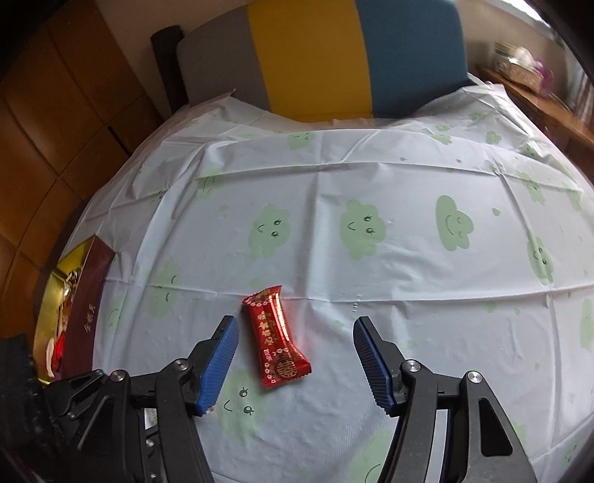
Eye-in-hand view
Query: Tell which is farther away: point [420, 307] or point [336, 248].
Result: point [336, 248]
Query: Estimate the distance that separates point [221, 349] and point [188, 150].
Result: 0.454 metres
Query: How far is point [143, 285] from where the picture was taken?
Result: 0.236 metres
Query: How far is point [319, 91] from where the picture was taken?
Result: 0.632 metres
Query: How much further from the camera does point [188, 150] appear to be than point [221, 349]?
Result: 0.311 metres
